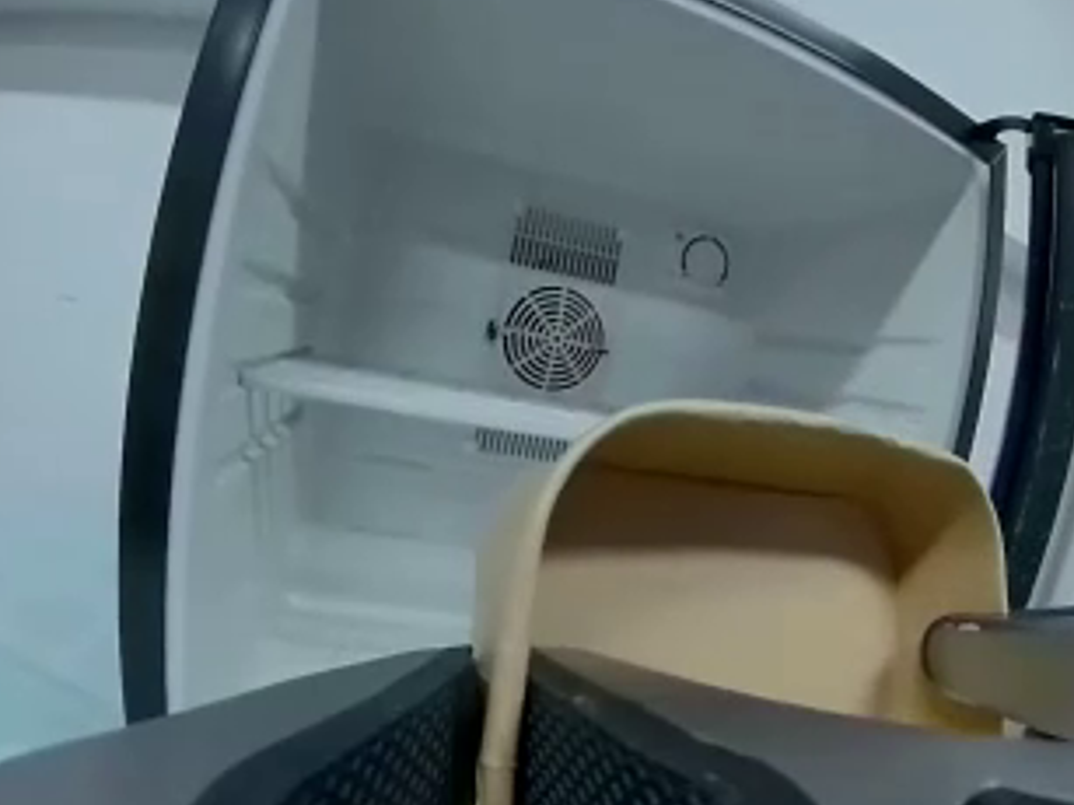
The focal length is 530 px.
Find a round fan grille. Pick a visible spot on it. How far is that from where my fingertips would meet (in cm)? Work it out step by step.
Where the fingertips would meet: at (541, 620), depth ~ 11.0 cm
Round fan grille: at (554, 330), depth ~ 40.9 cm
Forward = object depth - fingertip depth = 40.9 - 11.0 = 29.9 cm
Right of the fingertips ~ 3.0 cm
Down from the fingertips ~ -9.0 cm
Distance = sqrt(forward**2 + right**2 + down**2) = sqrt(29.9**2 + 3.0**2 + (-9.0)**2) = 31.4 cm
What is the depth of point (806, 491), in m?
0.150
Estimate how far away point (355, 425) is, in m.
0.393
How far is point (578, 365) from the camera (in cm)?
41.5
